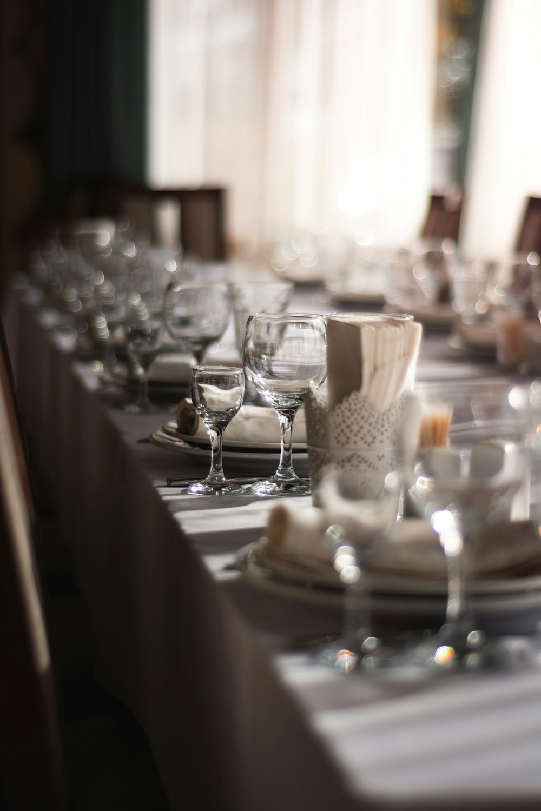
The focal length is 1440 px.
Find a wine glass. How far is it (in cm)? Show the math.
Position in the image: (466, 503)
Opposite edges: (451, 666), (477, 381)
Size in the image = √((477 - 451)² + (666 - 381)²) = 286 px
Actual size ≈ 18.0 cm
Depth = focal length · actual size / size in the image = 1440 · 18.0 / 286 = 90.6 cm
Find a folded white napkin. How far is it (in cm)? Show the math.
Position in the image: (242, 425)
Opposite edges: (177, 420), (305, 430)
Size in the image = √((305 - 177)² + (430 - 420)²) = 128 px
Actual size ≈ 11.2 cm
Depth = focal length · actual size / size in the image = 1440 · 11.2 / 128 = 126.0 cm
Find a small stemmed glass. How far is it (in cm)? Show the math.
Position in the image: (354, 561)
Opposite edges: (350, 670), (354, 472)
Size in the image = √((354 - 350)² + (670 - 472)²) = 198 px
Actual size ≈ 11.9 cm
Depth = focal length · actual size / size in the image = 1440 · 11.9 / 198 = 86.5 cm
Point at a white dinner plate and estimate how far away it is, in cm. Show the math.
Position in the image: (233, 456)
Opposite edges: (152, 441), (307, 465)
Size in the image = √((307 - 152)² + (465 - 441)²) = 157 px
Actual size ≈ 13.3 cm
Depth = focal length · actual size / size in the image = 1440 · 13.3 / 157 = 122.0 cm
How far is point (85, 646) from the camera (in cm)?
137.9
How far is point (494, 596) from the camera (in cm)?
89.3
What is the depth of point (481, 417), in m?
0.947
